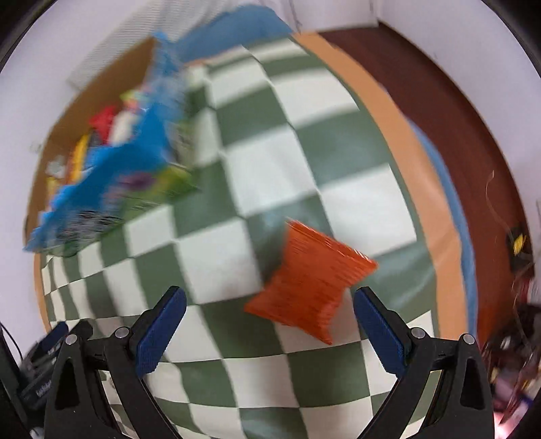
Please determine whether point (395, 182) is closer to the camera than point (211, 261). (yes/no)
Yes
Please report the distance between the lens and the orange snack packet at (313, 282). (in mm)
Approximately 167 millimetres
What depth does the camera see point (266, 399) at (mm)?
Approximately 174 millimetres
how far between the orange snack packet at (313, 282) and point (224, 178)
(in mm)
Approximately 136 millimetres
